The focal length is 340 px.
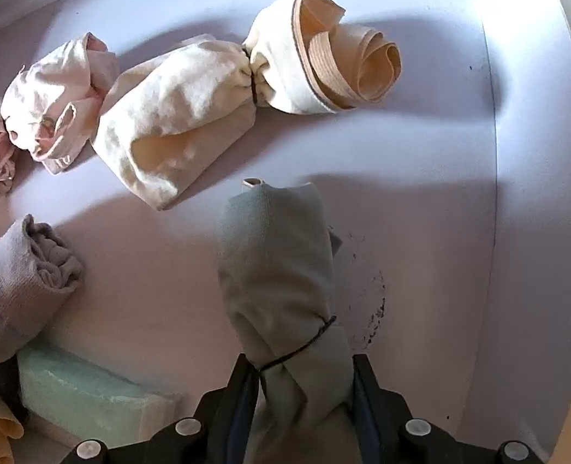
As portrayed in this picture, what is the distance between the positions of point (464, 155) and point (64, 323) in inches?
12.52

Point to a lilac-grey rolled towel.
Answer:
(23,286)

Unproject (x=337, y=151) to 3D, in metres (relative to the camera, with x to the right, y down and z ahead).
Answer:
(0.033, -0.053, 0.211)

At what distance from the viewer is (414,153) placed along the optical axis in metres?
0.209

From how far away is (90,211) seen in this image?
215mm

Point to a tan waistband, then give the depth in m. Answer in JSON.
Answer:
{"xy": [222, 95], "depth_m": 0.180}

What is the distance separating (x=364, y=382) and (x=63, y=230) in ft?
0.770

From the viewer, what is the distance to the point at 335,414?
9.6cm

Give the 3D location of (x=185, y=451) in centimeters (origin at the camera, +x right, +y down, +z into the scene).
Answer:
(-2.5, 5.1, 6.4)

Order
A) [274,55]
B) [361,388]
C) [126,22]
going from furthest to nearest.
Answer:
[126,22] > [274,55] > [361,388]

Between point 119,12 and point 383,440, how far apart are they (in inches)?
14.04

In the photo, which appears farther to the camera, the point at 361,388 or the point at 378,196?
the point at 378,196

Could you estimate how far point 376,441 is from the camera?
0.069 meters

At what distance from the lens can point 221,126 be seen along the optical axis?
7.87 inches

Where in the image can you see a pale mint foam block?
(91, 393)

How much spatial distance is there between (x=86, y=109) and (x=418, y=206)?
0.757 feet

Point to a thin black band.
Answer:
(298, 350)

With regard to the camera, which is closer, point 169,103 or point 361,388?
point 361,388

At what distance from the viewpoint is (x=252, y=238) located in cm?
11.3

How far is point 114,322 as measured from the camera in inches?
8.08

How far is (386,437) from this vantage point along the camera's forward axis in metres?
0.068
